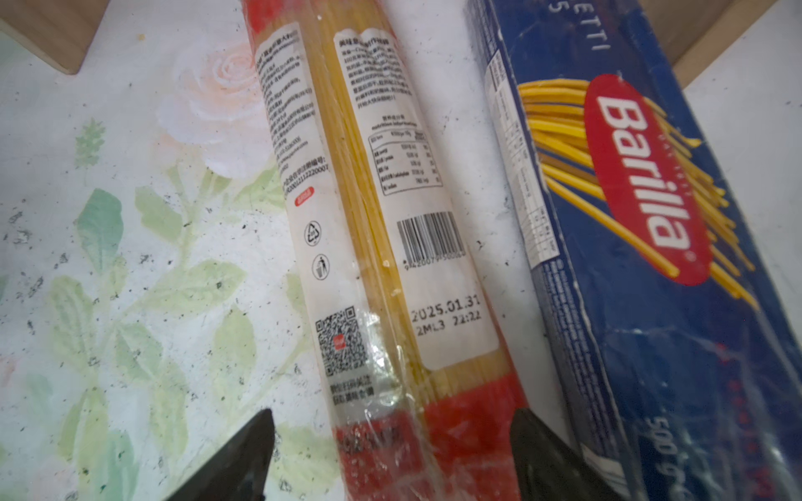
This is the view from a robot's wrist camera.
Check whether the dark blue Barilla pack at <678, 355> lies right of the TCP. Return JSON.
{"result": true}
